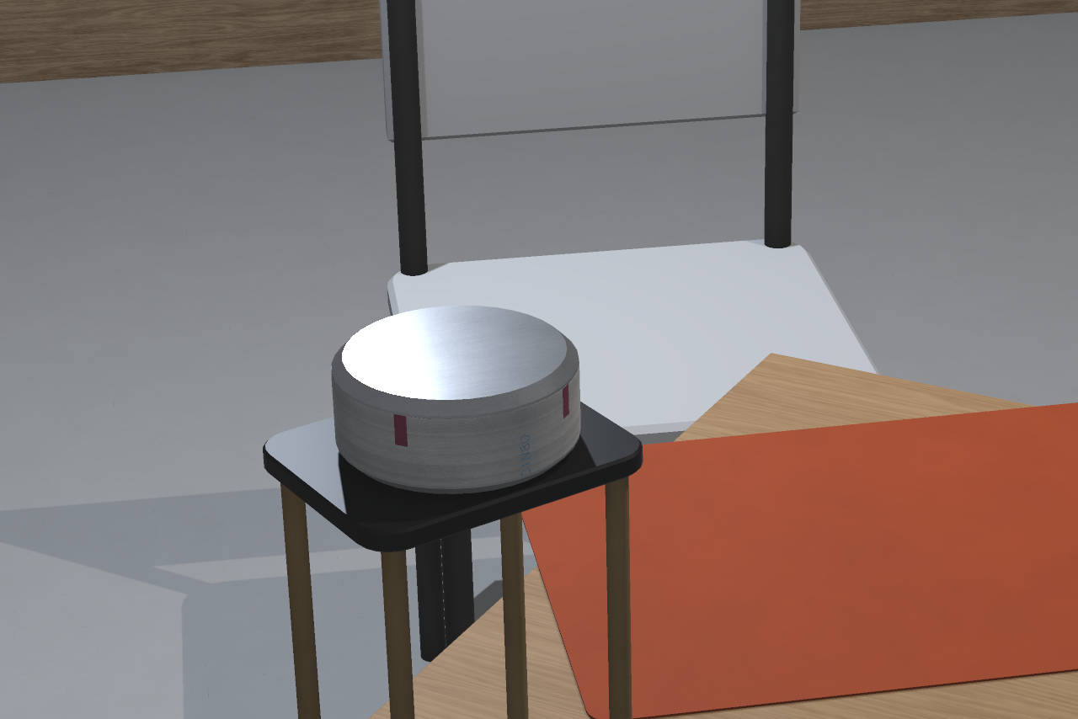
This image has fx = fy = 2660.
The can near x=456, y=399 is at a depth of 0.88 m.
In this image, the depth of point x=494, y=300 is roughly 2.66 m.
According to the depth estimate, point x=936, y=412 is 1.52 m from the camera.
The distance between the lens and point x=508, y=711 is 1.03 m.
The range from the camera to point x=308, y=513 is 3.23 m.
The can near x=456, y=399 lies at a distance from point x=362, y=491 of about 0.05 m.
